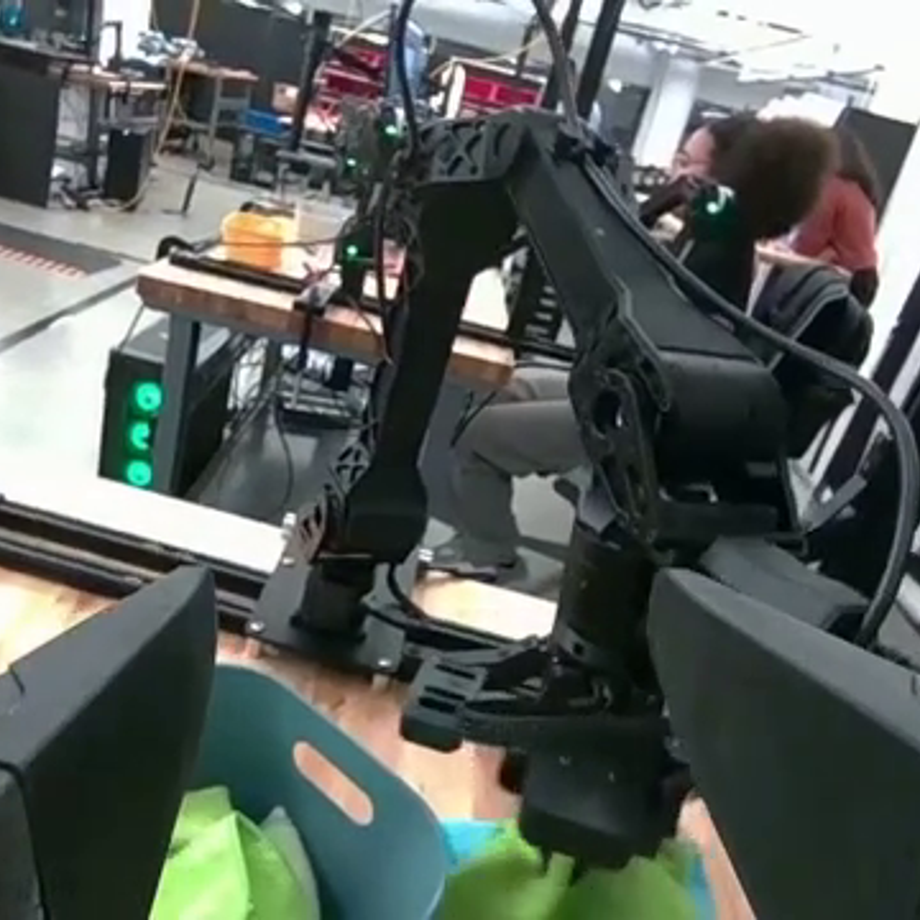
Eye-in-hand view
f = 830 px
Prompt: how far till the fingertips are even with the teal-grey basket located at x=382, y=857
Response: Still 22.9 cm.

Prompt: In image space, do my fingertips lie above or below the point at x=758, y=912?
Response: In the image, the fingertips are above the point at x=758, y=912.

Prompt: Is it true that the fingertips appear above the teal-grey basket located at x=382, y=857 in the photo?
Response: Yes.

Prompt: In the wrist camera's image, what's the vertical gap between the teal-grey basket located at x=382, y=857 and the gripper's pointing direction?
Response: A correction of 27.4 cm down.

